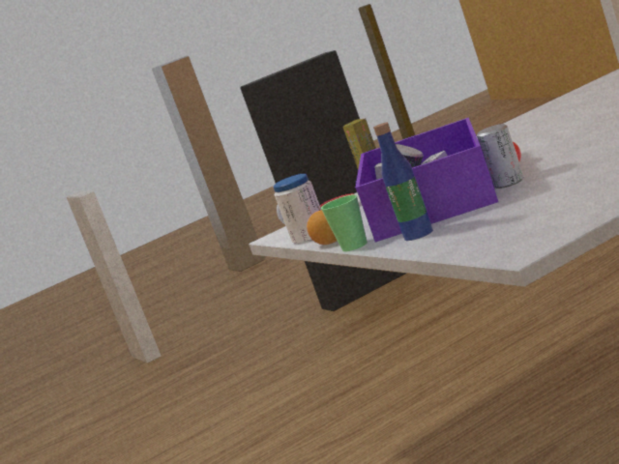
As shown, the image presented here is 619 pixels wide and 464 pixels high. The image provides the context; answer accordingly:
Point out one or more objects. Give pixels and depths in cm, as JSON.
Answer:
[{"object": "bottle", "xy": [402, 188], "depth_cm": 215.7}, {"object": "can", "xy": [500, 156], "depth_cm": 230.9}]

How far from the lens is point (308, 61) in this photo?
408.0 cm

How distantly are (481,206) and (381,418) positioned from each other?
0.999 meters

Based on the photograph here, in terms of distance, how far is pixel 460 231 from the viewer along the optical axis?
212.2 centimetres

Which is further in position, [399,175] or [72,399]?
[72,399]

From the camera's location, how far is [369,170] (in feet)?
8.567

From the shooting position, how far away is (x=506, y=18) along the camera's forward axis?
22.905 ft

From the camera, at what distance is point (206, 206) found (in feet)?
17.506

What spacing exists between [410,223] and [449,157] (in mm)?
161

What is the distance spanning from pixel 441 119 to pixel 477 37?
1.927 feet

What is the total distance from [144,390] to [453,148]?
6.225ft

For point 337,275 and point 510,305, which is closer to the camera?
point 510,305

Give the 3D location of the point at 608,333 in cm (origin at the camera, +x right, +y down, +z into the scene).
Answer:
(81.5, 27.8, 305.8)

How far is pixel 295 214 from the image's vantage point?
8.098 feet

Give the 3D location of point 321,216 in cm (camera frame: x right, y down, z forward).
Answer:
(2.5, -3.4, 236.5)

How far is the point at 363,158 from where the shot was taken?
8.370 ft

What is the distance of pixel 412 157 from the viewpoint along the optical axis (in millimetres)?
2381

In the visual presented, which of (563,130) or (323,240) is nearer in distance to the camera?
(323,240)
